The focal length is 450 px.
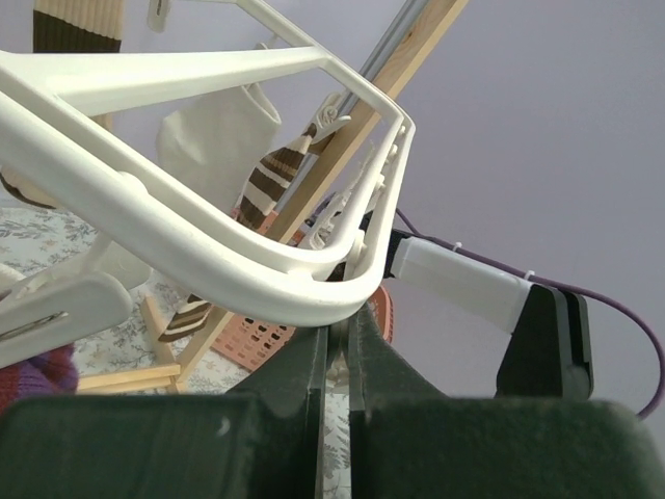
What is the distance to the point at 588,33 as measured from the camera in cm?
66.9

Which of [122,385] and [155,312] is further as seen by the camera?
[155,312]

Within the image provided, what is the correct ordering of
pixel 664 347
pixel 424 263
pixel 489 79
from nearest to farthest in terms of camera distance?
pixel 424 263 → pixel 664 347 → pixel 489 79

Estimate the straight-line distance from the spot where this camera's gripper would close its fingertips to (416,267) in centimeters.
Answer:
38.9

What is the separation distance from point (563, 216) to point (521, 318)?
356 millimetres

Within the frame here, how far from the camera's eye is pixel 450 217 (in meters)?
0.81

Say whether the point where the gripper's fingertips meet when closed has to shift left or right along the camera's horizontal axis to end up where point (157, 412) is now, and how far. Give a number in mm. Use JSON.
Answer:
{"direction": "left", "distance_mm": 17}

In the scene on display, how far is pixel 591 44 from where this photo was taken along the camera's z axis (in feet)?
2.19

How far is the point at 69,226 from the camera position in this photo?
0.70m

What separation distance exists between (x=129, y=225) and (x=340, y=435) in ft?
2.21

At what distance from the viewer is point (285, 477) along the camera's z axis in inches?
1.83

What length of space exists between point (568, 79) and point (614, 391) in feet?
1.61

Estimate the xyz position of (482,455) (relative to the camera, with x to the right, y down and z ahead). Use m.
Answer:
(0.011, 0.015, 0.031)

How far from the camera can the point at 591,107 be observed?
671mm

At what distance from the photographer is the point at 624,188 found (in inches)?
25.51

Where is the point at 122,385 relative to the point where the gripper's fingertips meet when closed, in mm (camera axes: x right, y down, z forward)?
(-263, 147, 407)

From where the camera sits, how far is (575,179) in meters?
0.69

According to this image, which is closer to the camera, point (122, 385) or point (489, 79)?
point (122, 385)

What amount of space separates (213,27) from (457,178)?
18.55 inches

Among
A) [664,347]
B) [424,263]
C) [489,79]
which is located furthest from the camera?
[489,79]

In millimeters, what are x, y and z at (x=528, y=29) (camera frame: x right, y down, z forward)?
(321, -360, 717)

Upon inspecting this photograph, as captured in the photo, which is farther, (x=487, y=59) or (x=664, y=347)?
(x=487, y=59)

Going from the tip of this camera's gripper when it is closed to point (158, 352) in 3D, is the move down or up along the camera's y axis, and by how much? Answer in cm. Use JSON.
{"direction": "down", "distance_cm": 12.3}

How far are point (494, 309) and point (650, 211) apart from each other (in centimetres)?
36.8

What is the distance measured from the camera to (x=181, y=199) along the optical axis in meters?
0.10

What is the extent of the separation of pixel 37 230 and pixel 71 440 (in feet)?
2.47

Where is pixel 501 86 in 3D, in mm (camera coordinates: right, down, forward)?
(287, -277, 748)
